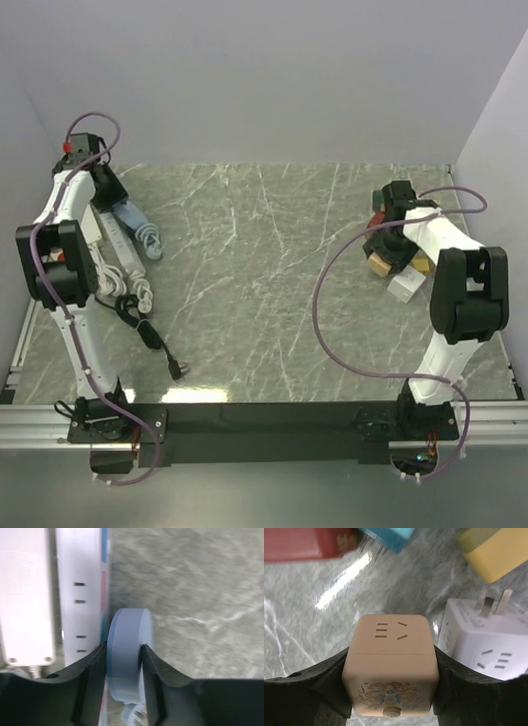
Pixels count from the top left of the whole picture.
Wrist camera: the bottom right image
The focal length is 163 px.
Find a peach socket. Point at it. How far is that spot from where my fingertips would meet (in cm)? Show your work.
Where the fingertips would meet: pixel (393, 646), depth ≈ 14.9 cm
Peach socket: pixel (390, 668), depth ≈ 9.2 cm
Ahead = object depth − fingertip depth = 9.2 − 14.9 = -5.7 cm
Right of the fingertips ≈ 0.0 cm
Down from the fingertips ≈ 0.5 cm
Total distance = √(ahead² + right² + down²) = √((-5.7)² + 0.0² + 0.5²) = 5.7 cm
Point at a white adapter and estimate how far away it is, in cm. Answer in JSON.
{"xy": [482, 639], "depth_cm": 11.2}
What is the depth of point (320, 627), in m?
0.190
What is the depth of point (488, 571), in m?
0.120
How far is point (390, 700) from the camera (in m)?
0.102
